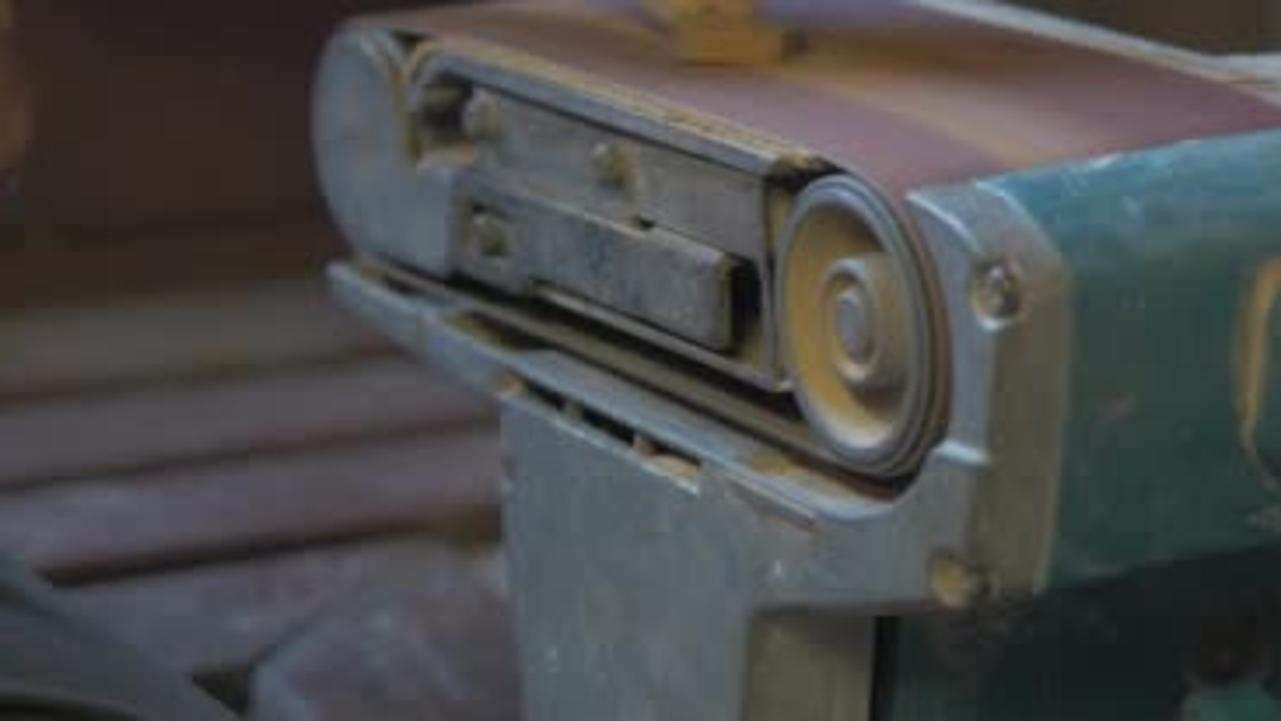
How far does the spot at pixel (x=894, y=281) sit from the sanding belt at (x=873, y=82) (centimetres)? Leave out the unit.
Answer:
8.7
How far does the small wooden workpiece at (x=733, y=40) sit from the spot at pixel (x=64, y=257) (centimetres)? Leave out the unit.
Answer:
45.6
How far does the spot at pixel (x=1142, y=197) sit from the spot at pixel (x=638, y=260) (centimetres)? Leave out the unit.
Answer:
12.4
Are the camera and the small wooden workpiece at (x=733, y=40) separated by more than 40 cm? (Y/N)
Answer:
Y
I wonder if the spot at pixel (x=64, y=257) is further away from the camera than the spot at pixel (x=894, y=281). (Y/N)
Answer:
Y
